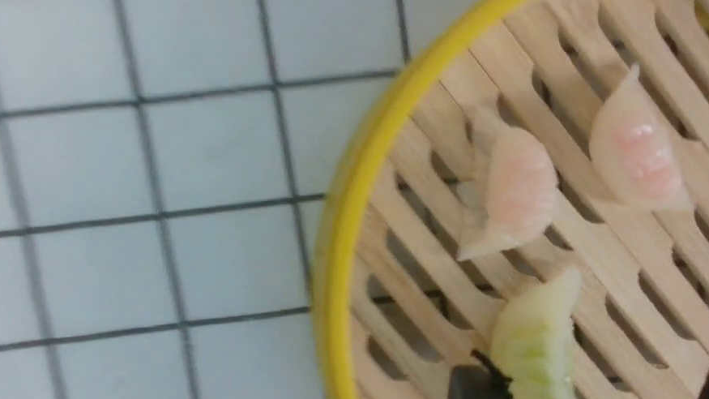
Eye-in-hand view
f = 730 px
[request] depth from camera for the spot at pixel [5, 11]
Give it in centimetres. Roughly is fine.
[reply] 26 cm
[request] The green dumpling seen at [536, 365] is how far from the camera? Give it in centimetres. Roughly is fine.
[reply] 24 cm
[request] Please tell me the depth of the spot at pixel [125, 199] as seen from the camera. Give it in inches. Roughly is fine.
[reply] 10 in
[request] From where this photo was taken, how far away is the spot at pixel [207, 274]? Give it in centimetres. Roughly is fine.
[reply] 27 cm
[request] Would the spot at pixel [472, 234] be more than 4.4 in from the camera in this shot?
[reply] Yes
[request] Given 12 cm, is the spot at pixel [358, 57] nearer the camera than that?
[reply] No
